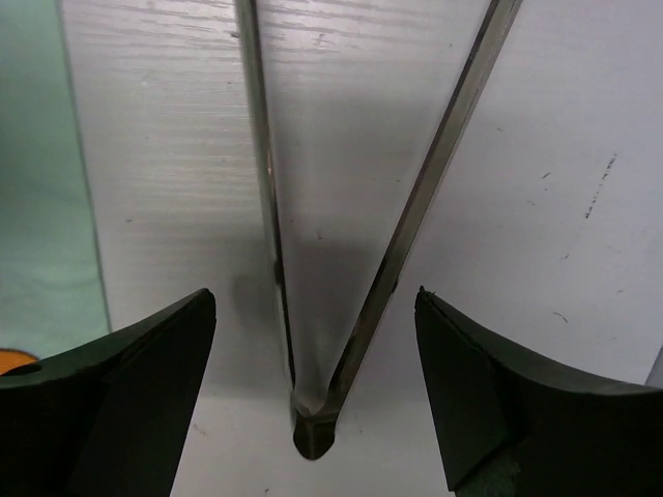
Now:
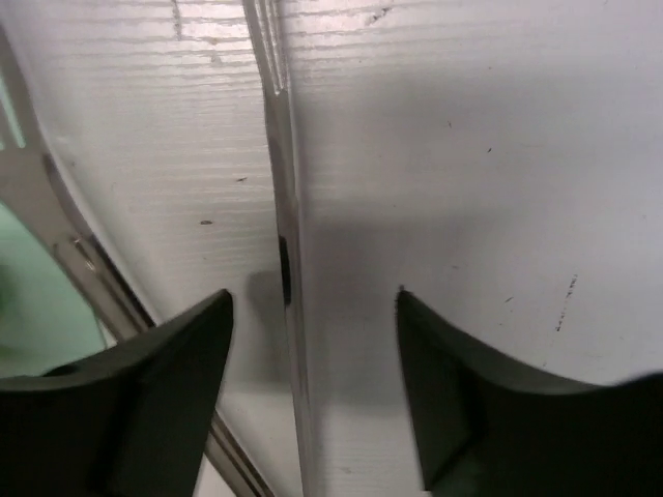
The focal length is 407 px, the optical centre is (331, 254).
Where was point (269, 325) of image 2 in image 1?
[288, 180]
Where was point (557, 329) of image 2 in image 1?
[586, 216]
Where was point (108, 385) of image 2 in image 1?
on the gripper
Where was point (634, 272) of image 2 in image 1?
out of view
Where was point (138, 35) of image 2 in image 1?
out of view
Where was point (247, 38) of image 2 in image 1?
out of view
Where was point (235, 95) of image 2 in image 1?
out of view
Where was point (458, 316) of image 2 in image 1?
[492, 189]
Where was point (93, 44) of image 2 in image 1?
out of view
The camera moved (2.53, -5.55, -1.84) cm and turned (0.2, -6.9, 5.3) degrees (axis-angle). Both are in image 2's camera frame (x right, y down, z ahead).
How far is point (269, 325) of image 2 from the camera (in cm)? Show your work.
Same point in image 1: (288, 180)
Lens distortion: small
Without the rotation = (288, 180) rotated by (-0.2, 6.9, -5.3) degrees = (331, 184)
Disparity in y = 184 - 325 = -141 px
Pixels from centre = 184 - 254 = -70 px
Depth = (focal length · move down - pixels from centre · move ahead) / disparity = (407 · (-5.55) - (-70) · (-1.84)) / (-141) = (-2258.85 - 128.8) / (-141) = -2387.65 / (-141) = 16.9 cm
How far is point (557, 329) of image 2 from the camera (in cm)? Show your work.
Same point in image 1: (586, 216)
Lens distortion: small
Without the rotation = (586, 216) rotated by (-0.2, 6.9, -5.3) degrees = (655, 186)
Disparity in y = 186 - 329 = -143 px
Pixels from centre = 186 - 254 = -68 px
Depth = (focal length · move down - pixels from centre · move ahead) / disparity = (407 · (-5.55) - (-68) · (-1.84)) / (-143) = (-2258.85 - 125.12) / (-143) = -2383.97 / (-143) = 16.7 cm
